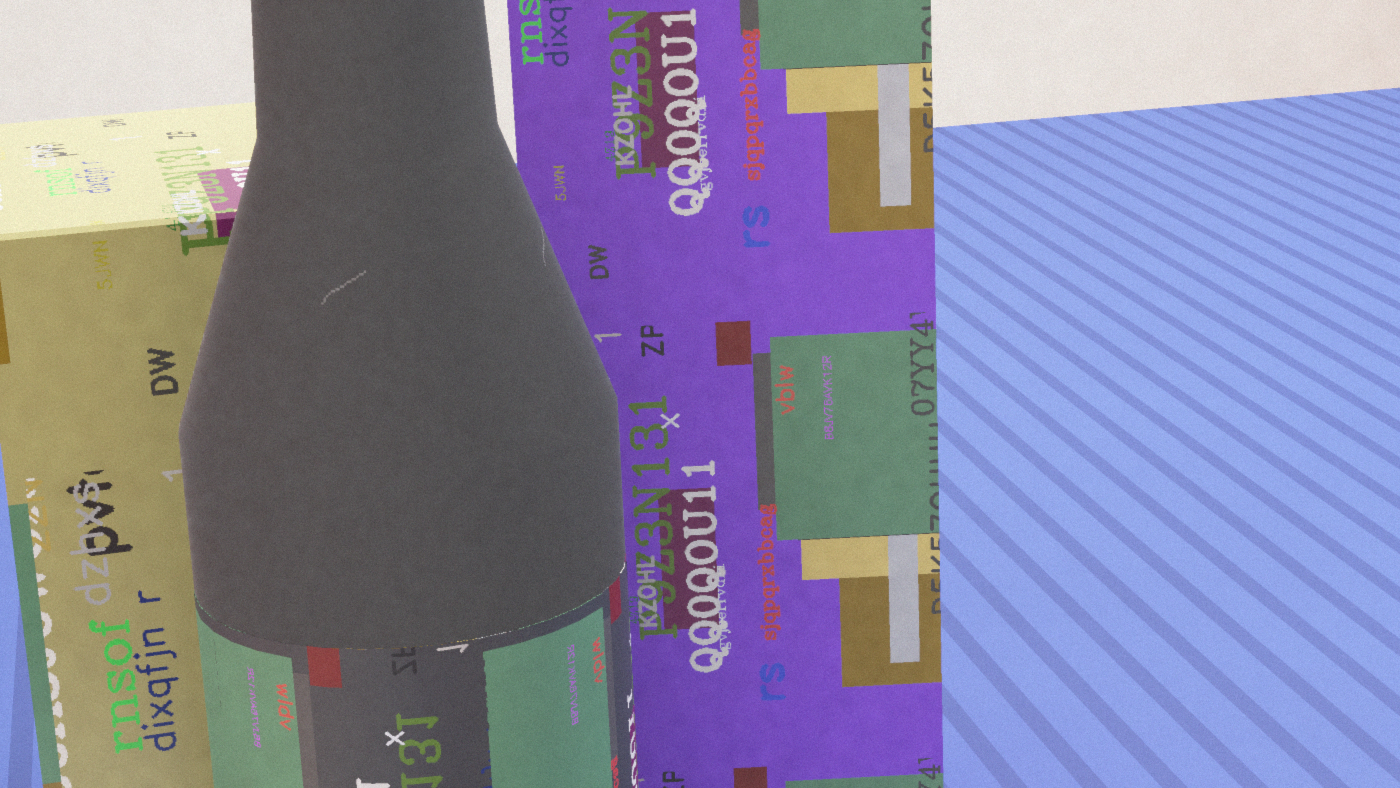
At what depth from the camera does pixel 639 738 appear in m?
0.420

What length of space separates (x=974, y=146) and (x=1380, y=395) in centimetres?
41.9

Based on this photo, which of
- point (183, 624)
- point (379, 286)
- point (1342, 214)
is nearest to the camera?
point (379, 286)

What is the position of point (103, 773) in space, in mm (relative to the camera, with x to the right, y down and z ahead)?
(-91, 58, 399)

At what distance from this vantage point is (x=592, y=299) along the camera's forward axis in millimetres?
399

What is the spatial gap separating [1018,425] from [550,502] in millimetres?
470

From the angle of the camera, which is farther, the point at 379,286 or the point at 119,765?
the point at 119,765

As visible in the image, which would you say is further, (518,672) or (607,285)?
(607,285)

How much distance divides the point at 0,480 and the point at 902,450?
1.474ft

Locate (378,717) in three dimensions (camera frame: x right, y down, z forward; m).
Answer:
(-0.042, 0.042, 0.340)

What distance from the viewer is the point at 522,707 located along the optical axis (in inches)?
13.59

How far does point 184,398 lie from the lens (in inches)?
15.23

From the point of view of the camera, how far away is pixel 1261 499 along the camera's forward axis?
72.3cm

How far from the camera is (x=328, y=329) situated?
0.333 m

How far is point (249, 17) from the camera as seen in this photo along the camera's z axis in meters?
2.790

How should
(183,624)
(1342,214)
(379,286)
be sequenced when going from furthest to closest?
(1342,214) → (183,624) → (379,286)

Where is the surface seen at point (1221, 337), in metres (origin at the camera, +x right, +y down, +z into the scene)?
(0.176, -0.019, 0.881)

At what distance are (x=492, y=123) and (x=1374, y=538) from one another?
408 mm

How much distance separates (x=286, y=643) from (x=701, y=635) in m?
0.092

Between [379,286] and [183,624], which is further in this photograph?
[183,624]

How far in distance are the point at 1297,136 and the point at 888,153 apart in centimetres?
84.2

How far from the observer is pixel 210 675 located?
14.03 inches

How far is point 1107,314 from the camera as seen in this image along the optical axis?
91.5 centimetres
